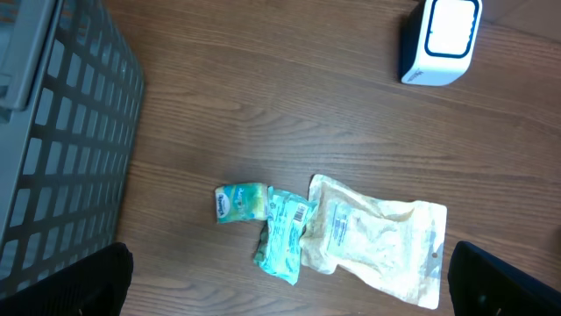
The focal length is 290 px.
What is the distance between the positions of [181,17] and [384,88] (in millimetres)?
349

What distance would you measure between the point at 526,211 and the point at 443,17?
1.188ft

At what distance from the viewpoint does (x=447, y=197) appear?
18.81 inches

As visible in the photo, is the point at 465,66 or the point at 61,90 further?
the point at 465,66

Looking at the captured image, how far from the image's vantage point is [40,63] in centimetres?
20.0

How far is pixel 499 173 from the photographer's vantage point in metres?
0.49

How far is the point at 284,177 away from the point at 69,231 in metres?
0.28

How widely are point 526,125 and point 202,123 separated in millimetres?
562

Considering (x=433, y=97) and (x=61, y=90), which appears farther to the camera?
(x=433, y=97)

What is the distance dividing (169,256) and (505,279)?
1.442ft

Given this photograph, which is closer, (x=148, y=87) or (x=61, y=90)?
(x=61, y=90)

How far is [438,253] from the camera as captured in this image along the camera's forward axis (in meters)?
0.44

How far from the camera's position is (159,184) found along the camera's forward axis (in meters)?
0.43

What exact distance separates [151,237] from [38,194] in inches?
8.72

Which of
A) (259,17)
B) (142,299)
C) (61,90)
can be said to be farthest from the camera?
(259,17)

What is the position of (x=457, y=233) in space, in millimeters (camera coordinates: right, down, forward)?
(295, 125, 476)

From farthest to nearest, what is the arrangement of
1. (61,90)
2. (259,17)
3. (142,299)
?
(259,17), (142,299), (61,90)

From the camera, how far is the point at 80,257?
31.8 centimetres

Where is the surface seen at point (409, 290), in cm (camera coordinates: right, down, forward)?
(19.5, 20.0, 43.1)

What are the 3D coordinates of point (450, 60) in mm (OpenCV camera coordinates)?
(253, -147, 422)

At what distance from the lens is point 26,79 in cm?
19.0

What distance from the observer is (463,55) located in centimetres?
42.3

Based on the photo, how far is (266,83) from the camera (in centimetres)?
45.8
